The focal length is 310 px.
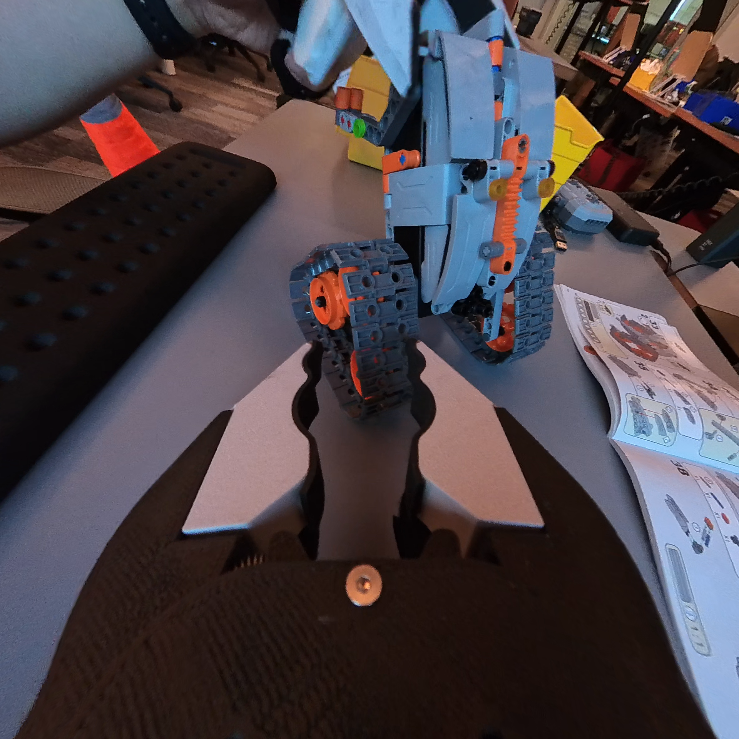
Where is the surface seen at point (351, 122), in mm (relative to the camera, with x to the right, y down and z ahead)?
(-10, -130, 164)

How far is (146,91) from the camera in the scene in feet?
6.73

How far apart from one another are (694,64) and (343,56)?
11.720 feet

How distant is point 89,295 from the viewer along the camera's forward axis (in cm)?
17.1

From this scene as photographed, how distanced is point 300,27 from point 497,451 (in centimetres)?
19.4

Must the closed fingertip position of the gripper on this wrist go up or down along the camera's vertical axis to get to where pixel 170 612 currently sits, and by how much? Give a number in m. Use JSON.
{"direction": "down", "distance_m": 0.050}

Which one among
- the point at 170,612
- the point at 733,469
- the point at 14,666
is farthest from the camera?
the point at 733,469

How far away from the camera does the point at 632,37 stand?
2.98 meters

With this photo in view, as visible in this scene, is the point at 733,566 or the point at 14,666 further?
the point at 733,566

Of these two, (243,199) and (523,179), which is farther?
(243,199)

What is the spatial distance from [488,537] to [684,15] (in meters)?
9.02

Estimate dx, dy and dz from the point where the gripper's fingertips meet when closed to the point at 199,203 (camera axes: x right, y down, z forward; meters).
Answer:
(-0.133, -0.118, 0.093)

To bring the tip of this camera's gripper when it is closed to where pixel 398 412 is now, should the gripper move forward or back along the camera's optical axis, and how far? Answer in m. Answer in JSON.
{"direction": "forward", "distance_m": 0.043}

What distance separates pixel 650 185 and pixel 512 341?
4.65 meters

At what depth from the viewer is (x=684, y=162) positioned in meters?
2.25

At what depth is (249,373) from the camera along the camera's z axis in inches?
7.44

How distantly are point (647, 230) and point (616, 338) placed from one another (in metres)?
0.27

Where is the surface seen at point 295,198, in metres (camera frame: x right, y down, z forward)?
(-0.077, -0.178, 0.322)

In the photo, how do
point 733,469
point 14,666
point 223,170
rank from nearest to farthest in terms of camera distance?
point 14,666 < point 733,469 < point 223,170

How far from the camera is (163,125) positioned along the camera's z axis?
5.997ft

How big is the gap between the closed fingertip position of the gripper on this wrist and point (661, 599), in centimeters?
20.6

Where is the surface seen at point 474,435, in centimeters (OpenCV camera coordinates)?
(2.8, 1.8, 8.3)

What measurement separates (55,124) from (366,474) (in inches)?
12.84

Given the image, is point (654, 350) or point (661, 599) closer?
point (661, 599)

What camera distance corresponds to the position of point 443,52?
11.5 cm

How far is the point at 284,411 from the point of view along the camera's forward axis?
0.303 feet

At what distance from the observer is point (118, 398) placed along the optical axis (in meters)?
0.16
